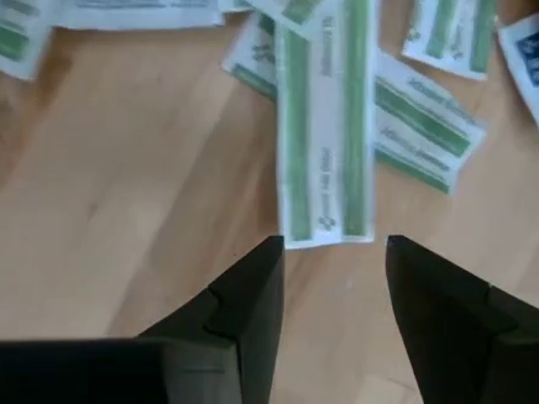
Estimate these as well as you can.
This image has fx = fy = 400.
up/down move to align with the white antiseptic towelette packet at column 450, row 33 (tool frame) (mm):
up by 55
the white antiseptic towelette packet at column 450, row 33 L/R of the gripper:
right
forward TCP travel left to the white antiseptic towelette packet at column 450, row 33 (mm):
55
